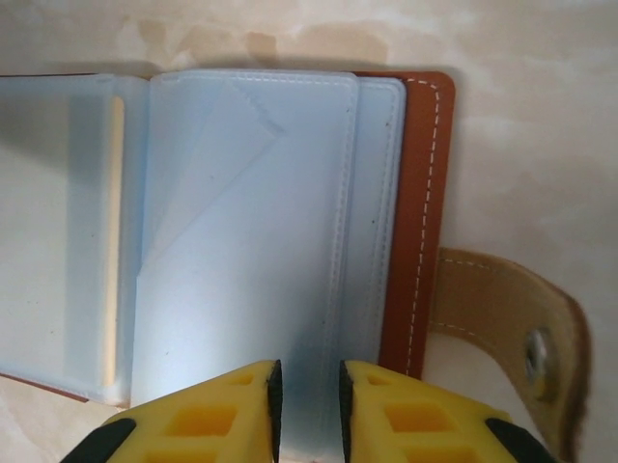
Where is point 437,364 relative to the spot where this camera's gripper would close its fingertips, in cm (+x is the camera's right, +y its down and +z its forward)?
(3.2, -0.3, 0.1)

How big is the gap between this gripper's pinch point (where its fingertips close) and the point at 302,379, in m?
0.004

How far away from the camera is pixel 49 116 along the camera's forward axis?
113 millimetres

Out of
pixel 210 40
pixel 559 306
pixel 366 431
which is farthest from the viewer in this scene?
pixel 210 40

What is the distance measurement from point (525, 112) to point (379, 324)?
60 millimetres

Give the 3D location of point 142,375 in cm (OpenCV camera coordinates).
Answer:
(-4.8, 4.1, 10.9)

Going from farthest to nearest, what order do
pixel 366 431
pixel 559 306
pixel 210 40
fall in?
pixel 210 40
pixel 559 306
pixel 366 431

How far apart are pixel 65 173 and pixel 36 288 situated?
3.8cm

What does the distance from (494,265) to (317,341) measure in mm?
46

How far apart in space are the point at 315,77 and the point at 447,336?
70 millimetres

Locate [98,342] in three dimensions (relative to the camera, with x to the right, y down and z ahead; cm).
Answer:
(-6.3, 3.2, 11.2)

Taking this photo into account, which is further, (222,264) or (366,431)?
(222,264)

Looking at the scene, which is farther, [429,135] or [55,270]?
[55,270]

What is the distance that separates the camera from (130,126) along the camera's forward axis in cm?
10.5

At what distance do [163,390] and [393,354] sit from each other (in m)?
0.066

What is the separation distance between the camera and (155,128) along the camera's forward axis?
0.337ft

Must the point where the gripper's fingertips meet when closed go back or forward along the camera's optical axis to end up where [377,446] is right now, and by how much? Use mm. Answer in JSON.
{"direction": "back", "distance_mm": 36}

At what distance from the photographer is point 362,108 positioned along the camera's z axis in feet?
0.286

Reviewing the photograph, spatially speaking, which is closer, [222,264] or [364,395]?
[364,395]

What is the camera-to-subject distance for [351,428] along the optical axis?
0.082m

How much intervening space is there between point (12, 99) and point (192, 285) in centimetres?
8.5

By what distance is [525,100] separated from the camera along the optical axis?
3.37 inches

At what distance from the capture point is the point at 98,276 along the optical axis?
11.0 cm

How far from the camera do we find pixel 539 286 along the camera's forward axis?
8.6 cm

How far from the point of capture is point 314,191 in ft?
0.299

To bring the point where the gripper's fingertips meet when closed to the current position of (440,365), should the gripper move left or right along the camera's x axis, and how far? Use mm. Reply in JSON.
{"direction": "right", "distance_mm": 32}

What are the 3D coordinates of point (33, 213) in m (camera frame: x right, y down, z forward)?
(-0.086, -0.007, 0.118)
